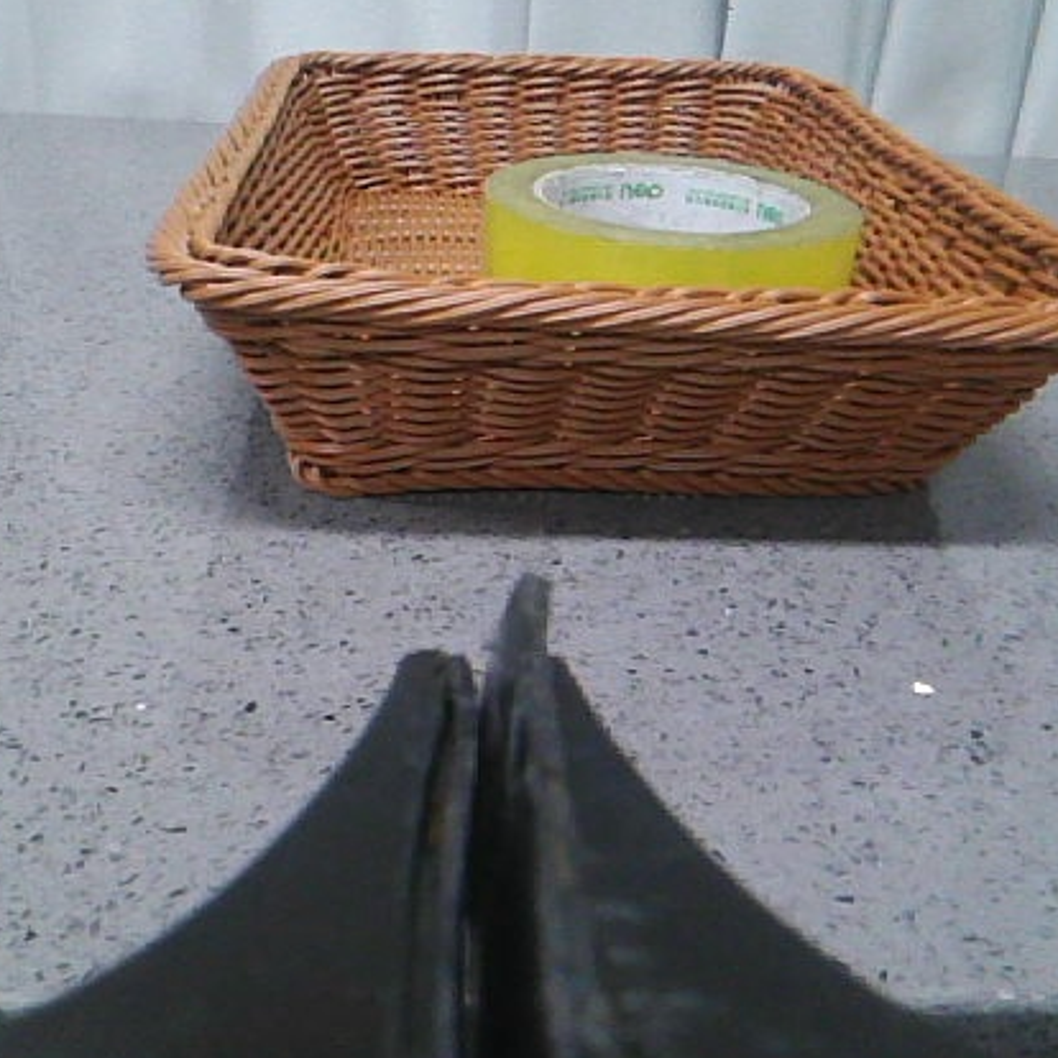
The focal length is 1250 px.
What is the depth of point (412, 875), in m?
0.077
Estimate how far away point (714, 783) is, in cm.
23.2
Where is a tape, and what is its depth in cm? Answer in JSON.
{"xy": [757, 241], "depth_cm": 32.9}
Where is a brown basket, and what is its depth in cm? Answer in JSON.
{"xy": [320, 241], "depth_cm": 45.8}
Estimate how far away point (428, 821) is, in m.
0.087
